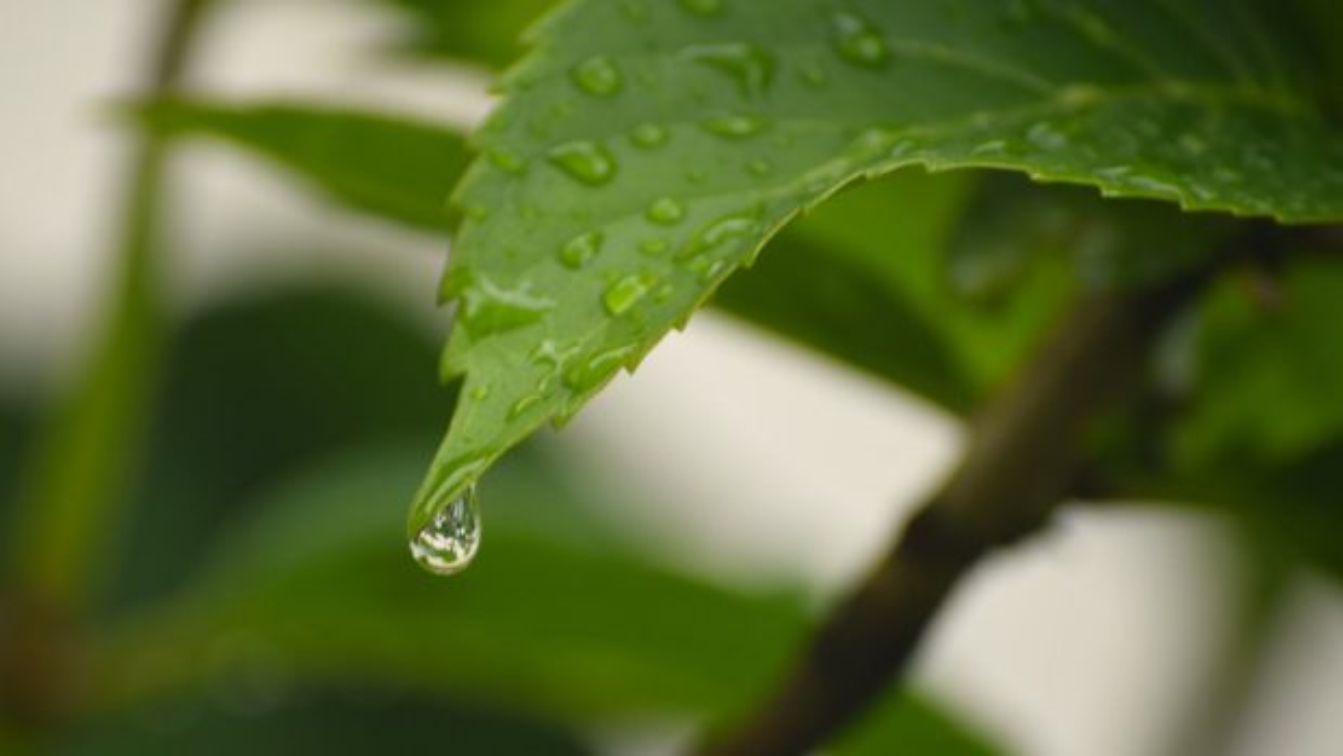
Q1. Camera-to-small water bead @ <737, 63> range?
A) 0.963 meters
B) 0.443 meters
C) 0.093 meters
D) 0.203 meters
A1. D

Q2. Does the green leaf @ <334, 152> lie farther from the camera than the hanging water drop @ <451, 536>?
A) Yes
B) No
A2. A

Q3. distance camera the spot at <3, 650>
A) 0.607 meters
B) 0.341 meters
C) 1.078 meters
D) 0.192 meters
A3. B

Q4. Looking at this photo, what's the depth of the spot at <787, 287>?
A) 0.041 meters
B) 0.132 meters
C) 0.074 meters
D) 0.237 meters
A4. D

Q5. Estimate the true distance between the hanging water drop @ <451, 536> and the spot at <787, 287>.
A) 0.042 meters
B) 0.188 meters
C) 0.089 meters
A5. A

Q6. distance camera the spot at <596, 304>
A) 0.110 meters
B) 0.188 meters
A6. B

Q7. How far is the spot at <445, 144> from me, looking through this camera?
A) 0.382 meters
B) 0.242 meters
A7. B

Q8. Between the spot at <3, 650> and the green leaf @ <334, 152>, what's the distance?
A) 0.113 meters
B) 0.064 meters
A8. A

